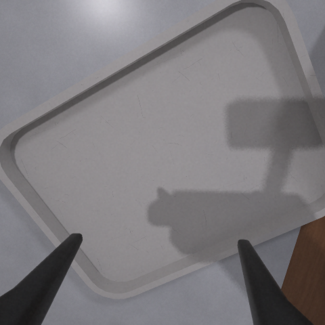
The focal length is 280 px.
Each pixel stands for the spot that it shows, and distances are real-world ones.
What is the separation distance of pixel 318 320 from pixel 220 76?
263mm

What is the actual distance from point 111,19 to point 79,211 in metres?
0.152

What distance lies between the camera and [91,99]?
0.690 ft

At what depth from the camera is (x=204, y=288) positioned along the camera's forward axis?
10.54 inches

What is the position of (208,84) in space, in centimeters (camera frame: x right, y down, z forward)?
(3.3, -5.6, 20.0)

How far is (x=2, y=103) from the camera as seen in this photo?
0.721 feet

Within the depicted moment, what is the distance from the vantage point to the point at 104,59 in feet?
0.666

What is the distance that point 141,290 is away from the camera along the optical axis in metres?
0.251

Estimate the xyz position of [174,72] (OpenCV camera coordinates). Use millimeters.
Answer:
(9, -64, 199)

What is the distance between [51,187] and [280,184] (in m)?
0.188

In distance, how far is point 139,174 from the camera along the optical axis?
0.749ft

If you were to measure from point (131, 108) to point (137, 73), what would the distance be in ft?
0.084

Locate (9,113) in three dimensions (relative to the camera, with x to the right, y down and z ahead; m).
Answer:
(-0.116, -0.037, 0.222)

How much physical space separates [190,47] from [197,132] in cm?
6.0

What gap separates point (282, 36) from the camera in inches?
7.28

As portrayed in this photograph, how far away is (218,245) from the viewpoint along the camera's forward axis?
242mm

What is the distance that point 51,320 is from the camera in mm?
294
